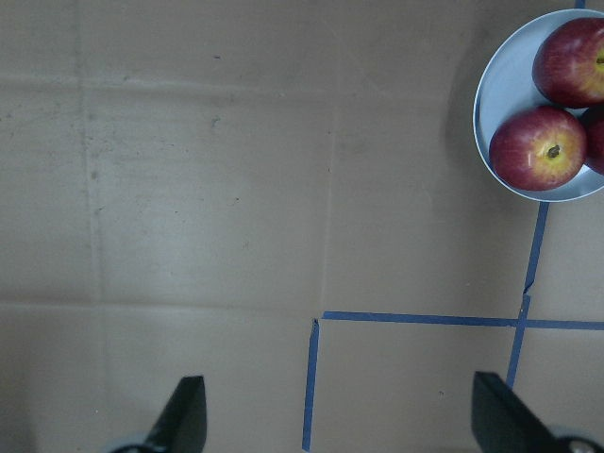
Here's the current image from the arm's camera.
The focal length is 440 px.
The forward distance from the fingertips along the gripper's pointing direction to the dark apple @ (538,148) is 238mm.
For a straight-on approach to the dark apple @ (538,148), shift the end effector 192mm to the right and 104mm up.
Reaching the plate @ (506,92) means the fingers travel 185mm to the right, 163mm up and 291mm forward.
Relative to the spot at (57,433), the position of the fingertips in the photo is higher.
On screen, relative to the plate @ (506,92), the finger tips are lower.
